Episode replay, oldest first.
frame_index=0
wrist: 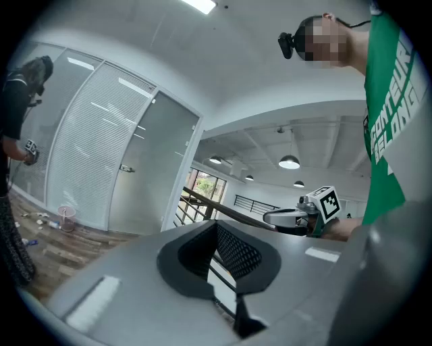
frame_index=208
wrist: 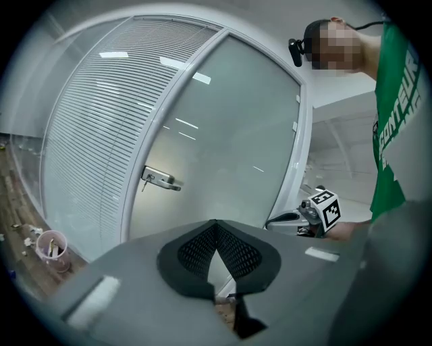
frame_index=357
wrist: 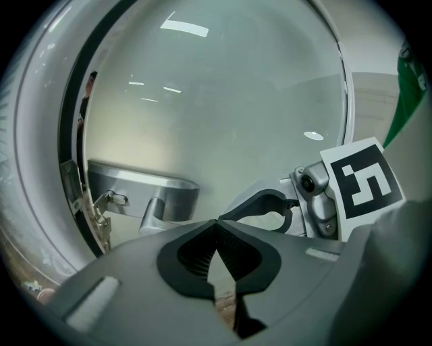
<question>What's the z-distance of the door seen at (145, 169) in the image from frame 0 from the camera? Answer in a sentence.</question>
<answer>The door seen at (145, 169) in the image from frame 0 lies at roughly 1.33 meters from the camera.</answer>
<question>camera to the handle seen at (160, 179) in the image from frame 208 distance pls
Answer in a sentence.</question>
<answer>The handle seen at (160, 179) in the image from frame 208 sits 0.48 meters from the camera.</answer>
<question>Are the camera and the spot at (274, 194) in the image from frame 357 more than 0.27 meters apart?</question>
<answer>no</answer>
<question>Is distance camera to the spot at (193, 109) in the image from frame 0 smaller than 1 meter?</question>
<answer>no</answer>
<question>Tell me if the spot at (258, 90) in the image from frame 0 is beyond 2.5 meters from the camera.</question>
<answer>no</answer>
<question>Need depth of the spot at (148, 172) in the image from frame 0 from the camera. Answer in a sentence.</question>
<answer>Seen from the camera, the spot at (148, 172) in the image from frame 0 lies at a depth of 1.37 meters.</answer>
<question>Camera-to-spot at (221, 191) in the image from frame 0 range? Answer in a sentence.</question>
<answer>The z-distance from the camera to the spot at (221, 191) in the image from frame 0 is 7.07 meters.</answer>
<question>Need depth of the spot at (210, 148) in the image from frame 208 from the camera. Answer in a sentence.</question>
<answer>In camera coordinates, the spot at (210, 148) in the image from frame 208 has a depth of 0.54 meters.</answer>
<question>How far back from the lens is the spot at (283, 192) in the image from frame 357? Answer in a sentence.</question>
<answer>The spot at (283, 192) in the image from frame 357 appears at a camera distance of 0.11 meters.</answer>
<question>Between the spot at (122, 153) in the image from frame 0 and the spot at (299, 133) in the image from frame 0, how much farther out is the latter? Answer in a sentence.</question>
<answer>Measured from the camera, the spot at (299, 133) in the image from frame 0 sits behind the spot at (122, 153) in the image from frame 0 by 1.64 meters.</answer>
